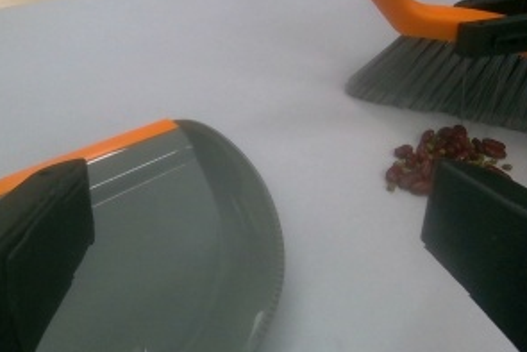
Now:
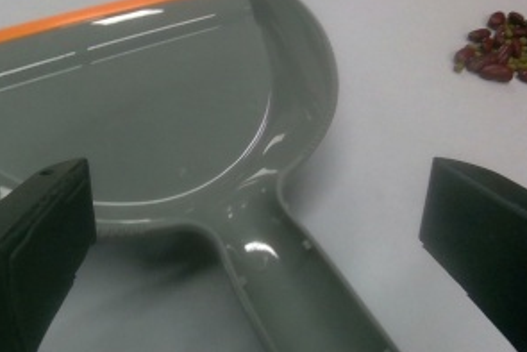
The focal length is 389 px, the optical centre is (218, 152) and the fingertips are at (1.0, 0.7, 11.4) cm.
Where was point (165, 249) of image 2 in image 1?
out of view
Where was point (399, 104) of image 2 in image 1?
[344, 234]
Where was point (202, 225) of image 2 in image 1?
out of view
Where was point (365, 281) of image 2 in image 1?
out of view
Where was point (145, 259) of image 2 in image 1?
out of view
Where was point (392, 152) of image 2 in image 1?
[345, 290]
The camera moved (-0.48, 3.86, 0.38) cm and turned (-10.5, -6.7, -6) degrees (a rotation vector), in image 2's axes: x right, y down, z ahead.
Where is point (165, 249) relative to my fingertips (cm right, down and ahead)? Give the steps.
Same point in image 1: out of view, so can't triangulate
Estimated depth ~ 14.5 cm
Right of the camera = (x - centre x) * depth / focal length = (165 - 218) * 14.5 / 389 = -2.0 cm
Down from the camera = (y - centre y) * depth / focal length = (249 - 152) * 14.5 / 389 = 3.6 cm
Offset = (right, down, depth) - fingertips = (-2.0, 3.6, 14.5) - (1.0, 0.7, 11.4) = (-3.0, 2.9, 3.1) cm
Would closing now pinch that exact spot? no
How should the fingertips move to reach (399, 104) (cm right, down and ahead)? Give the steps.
Same point in image 1: (344, 234)
Lens distortion: small
Without the rotation = (344, 234) rotated by (10.5, 6.7, 6) degrees = (387, 179)
Parallax in y = 179 - 104 = 75 px
Pixels from centre = 179 - 152 = 27 px
Depth = (focal length * move down - pixels from centre * move ahead) / parallax = (389 * 3.86 - 27 * 0.38) / 75 = (1501.54 - 10.26) / 75 = 1491.28 / 75 = 19.9 cm
Right of the camera = (x - centre x) * depth / focal length = (399 - 218) * 19.9 / 389 = 9.3 cm
Down from the camera = (y - centre y) * depth / focal length = (104 - 152) * 19.9 / 389 = -2.5 cm
Offset = (right, down, depth) - fingertips = (9.3, -2.5, 19.9) - (1.0, 0.7, 11.4) = (8.3, -3.2, 8.5) cm
Would closing now pinch that exact spot? no
